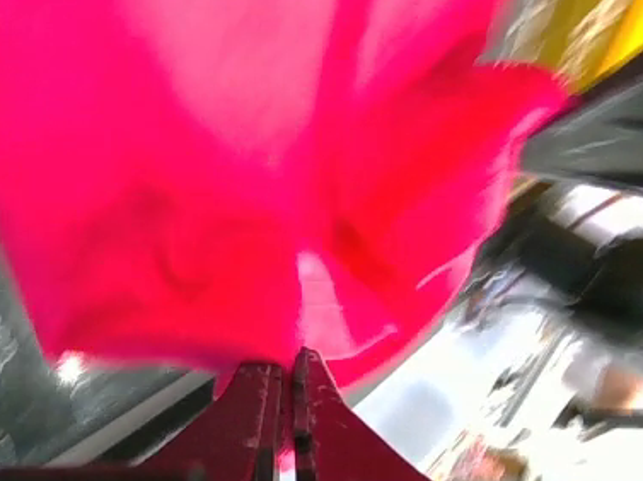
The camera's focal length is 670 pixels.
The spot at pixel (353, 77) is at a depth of 22.8 cm.
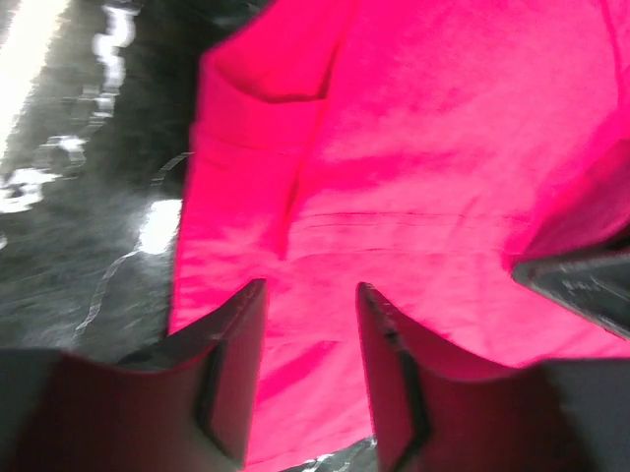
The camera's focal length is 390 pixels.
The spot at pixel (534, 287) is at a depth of 25.6 cm.
